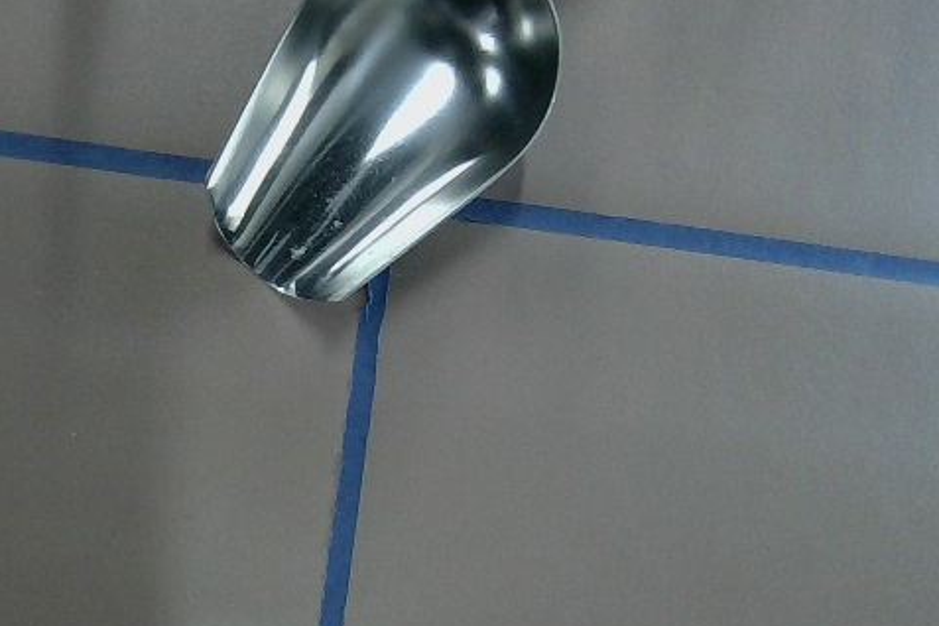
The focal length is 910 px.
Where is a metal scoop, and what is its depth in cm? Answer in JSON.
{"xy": [408, 79], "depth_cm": 34.6}
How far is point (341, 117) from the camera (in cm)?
34.8
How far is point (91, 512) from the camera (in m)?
0.368
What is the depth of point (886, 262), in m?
0.383
